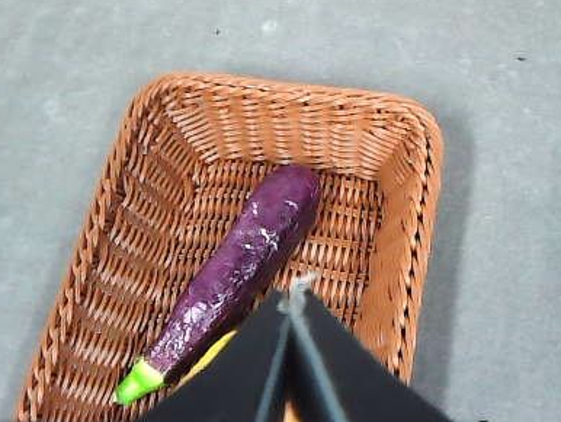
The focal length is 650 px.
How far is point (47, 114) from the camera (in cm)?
48.7
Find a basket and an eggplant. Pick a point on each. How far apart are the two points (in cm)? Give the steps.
Basket: pixel (397, 223), depth ≈ 37.7 cm
Eggplant: pixel (233, 269), depth ≈ 36.9 cm
Gap across the image ≈ 9.7 cm
Depth gap = 37.7 - 36.9 = 0.8 cm
Total distance = √(gap across the image² + depth gap²) = √(9.7² + 0.8²) = 9.7 cm
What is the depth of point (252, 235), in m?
0.37
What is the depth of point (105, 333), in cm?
37.3
